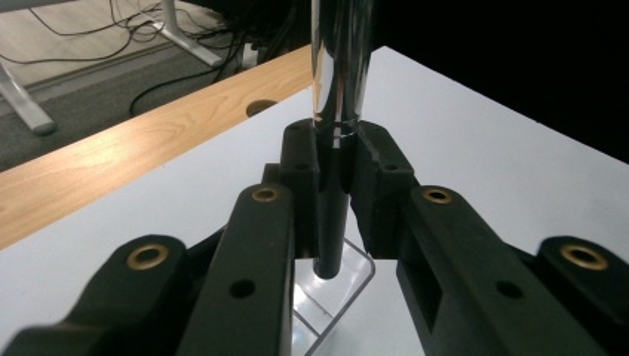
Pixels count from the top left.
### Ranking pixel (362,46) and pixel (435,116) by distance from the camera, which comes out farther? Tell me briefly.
Pixel (435,116), I'd say.

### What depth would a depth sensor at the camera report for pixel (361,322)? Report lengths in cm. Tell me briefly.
Roughly 22.3 cm from the viewpoint.

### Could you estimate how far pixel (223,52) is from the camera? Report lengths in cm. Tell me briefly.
Maybe 171.1 cm.

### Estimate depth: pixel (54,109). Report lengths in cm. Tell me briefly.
Around 124.2 cm.

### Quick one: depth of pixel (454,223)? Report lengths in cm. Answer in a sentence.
The camera is 6.9 cm from pixel (454,223).

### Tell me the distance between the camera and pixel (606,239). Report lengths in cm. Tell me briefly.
Around 31.0 cm.

